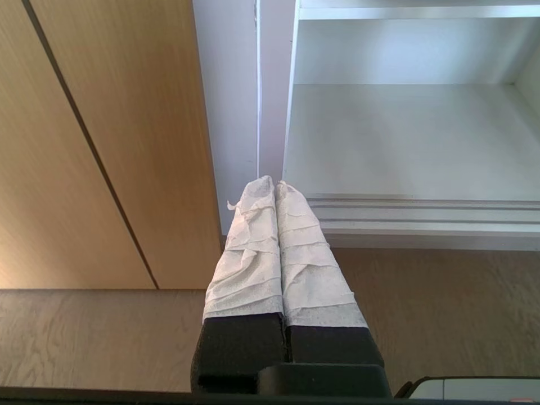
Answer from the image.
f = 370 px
Prompt: If you stretched a string from pixel column 199, row 213 straight to pixel column 156, row 195, how long would it be?
Response: 8.0cm.

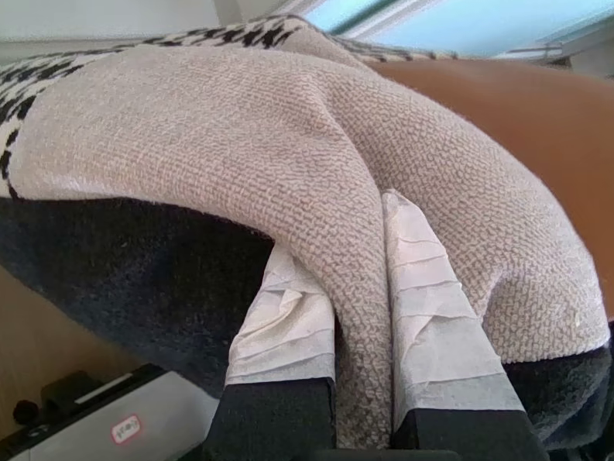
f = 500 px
Prompt: If you stretched a string from pixel column 153, row 453 straight to pixel column 174, row 17, how long would it be?
Response: 70.3cm.

